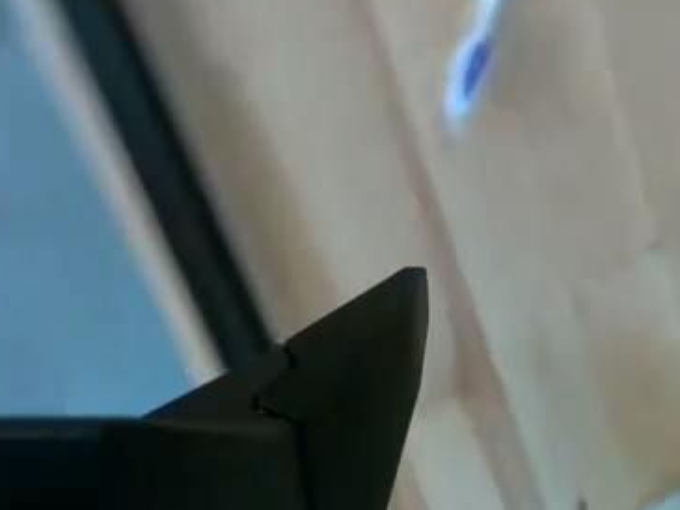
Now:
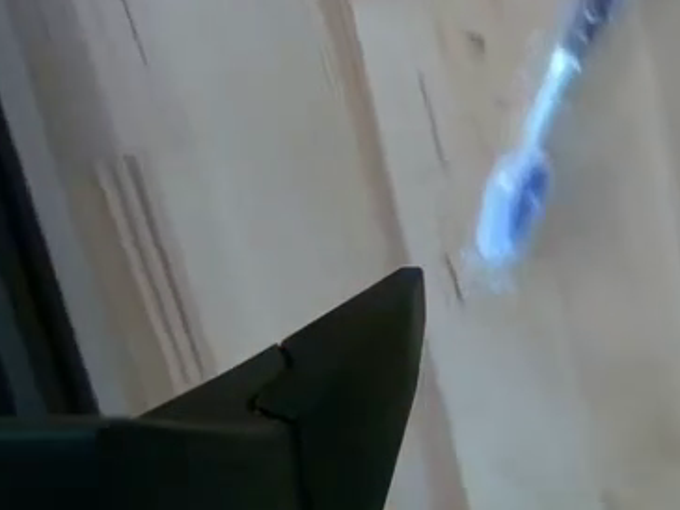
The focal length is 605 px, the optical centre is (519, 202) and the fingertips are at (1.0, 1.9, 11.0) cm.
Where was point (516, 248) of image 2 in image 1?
[472, 101]
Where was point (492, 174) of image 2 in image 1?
[455, 51]
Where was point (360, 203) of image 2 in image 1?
[369, 82]
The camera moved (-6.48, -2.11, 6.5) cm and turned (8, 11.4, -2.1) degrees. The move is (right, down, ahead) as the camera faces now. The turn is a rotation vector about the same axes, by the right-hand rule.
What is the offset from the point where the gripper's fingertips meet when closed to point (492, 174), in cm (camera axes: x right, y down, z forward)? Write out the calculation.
In image 1: (455, 51)
Lens distortion: small
Corrected for the turn = (455, 51) rotated by (-8, -11.4, 2.1) degrees = (336, 130)
Shift in x = 336 - 492 = -156 px
Pixels from centre = 336 - 519 = -183 px
Depth = (focal length * move right - pixels from centre * move ahead) / shift = (605 * (-6.48) - (-183) * 6.5) / (-156) = (-3920.4 - (-1189.5)) / (-156) = -2730.9 / (-156) = 17.5 cm
Right of the camera = (x - centre x) * depth / focal length = (492 - 519) * 17.5 / 605 = -0.8 cm
Down from the camera = (y - centre y) * depth / focal length = (174 - 202) * 17.5 / 605 = -0.8 cm
From the fingertips = (right, down, depth) - fingertips = (-0.8, -0.8, 17.5) - (1.0, 1.9, 11.0) = (-1.8, -2.7, 6.5) cm
Between the fingers? no
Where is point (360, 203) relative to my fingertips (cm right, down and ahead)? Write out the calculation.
In image 1: (369, 82)
Lens distortion: small
Corrected for the turn = (369, 82) rotated by (-8, -11.4, 2.1) degrees = (240, 155)
Shift in x = 240 - 360 = -120 px
Pixels from centre = 240 - 519 = -279 px
Depth = (focal length * move right - pixels from centre * move ahead) / shift = (605 * (-6.48) - (-279) * 6.5) / (-120) = (-3920.4 - (-1813.5)) / (-120) = -2106.9 / (-120) = 17.6 cm
Right of the camera = (x - centre x) * depth / focal length = (360 - 519) * 17.6 / 605 = -4.6 cm
Down from the camera = (y - centre y) * depth / focal length = (203 - 202) * 17.6 / 605 = 0.0 cm
From the fingertips = (right, down, depth) - fingertips = (-4.6, 0.0, 17.6) - (1.0, 1.9, 11.0) = (-5.6, -1.9, 6.6) cm
Between the fingers? no
